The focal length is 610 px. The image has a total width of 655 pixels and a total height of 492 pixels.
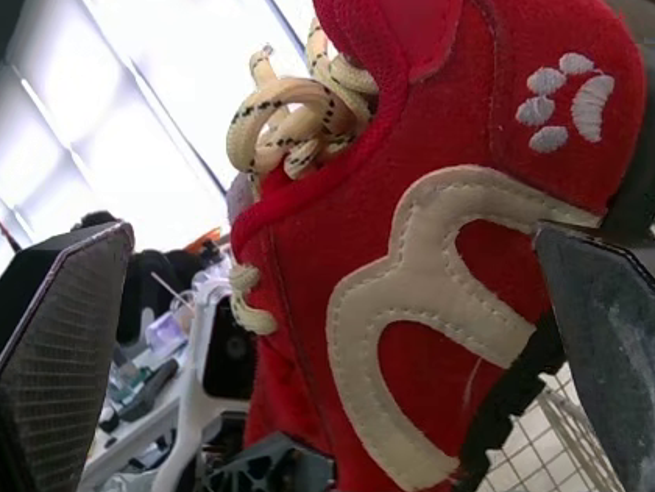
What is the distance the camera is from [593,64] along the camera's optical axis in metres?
0.10

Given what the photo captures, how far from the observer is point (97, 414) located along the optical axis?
8.6cm

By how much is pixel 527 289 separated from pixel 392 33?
57mm

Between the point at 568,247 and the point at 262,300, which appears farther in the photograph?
the point at 262,300

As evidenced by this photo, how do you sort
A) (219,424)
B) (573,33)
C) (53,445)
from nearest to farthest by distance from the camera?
(53,445) < (573,33) < (219,424)

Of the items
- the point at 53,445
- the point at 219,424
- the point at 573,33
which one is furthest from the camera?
the point at 219,424

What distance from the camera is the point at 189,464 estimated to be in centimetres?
22.9

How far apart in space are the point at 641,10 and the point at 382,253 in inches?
5.34

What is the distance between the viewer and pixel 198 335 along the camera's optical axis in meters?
0.25

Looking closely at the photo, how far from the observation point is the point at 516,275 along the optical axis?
0.400 feet

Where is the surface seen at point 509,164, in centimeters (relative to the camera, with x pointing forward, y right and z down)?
(11.2, 3.3, -1.5)

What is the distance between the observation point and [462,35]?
0.11m

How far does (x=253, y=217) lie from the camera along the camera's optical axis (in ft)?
0.43

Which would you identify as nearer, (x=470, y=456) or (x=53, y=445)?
(x=53, y=445)

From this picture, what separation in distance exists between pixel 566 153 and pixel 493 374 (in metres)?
0.05

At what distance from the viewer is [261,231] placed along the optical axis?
0.429 feet

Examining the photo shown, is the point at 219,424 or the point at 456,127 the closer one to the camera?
the point at 456,127

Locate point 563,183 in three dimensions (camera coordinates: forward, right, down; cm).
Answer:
(11.2, 4.3, -1.1)

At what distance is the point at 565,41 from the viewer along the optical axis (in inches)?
4.11

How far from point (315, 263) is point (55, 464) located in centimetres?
7.0

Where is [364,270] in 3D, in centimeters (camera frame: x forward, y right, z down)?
(12.8, 0.7, 0.5)

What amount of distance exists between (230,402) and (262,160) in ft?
0.45

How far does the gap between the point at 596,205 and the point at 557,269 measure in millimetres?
23
